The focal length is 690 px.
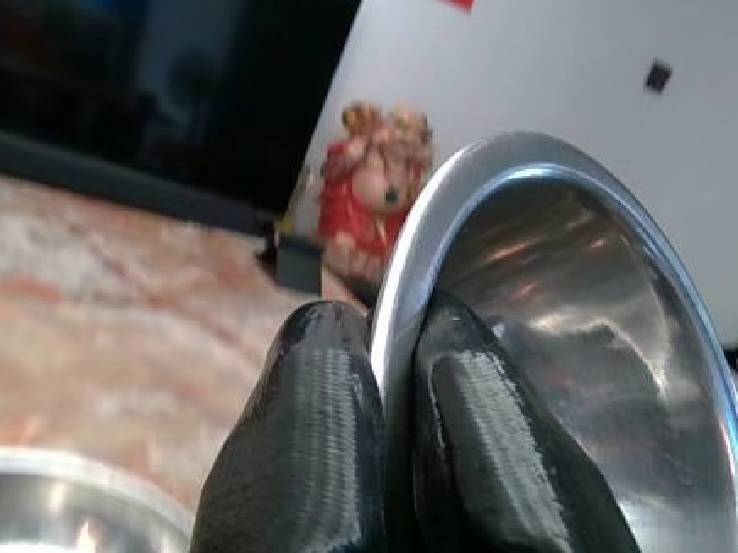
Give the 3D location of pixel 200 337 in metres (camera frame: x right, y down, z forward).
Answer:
(-0.145, 0.053, 0.584)

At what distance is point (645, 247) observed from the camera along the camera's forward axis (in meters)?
0.16

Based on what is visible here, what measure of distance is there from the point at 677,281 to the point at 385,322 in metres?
0.11

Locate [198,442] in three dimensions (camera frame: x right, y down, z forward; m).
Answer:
(-0.107, 0.104, 0.426)

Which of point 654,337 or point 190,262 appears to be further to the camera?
point 190,262

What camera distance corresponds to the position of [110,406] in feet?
1.40

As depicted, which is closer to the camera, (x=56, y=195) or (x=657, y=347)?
(x=657, y=347)

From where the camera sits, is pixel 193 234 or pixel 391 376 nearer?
pixel 391 376

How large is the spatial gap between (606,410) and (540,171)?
70 mm

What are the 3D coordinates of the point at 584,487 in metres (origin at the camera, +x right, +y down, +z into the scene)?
(0.019, 0.019, 0.062)

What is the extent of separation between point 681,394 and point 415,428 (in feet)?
0.39

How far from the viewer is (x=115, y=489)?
0.28 m

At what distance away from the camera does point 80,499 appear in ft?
0.88

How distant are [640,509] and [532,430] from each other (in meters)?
0.12

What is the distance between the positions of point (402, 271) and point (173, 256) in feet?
2.40

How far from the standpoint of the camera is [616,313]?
16.9 cm

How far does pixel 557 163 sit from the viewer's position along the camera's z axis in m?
0.13

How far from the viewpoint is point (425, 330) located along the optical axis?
85mm

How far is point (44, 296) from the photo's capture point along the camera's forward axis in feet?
1.78

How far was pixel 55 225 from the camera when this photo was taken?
73.2 cm

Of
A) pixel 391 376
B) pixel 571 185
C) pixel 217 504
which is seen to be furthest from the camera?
pixel 571 185

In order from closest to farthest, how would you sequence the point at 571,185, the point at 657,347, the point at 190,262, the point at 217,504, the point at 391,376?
1. the point at 217,504
2. the point at 391,376
3. the point at 571,185
4. the point at 657,347
5. the point at 190,262
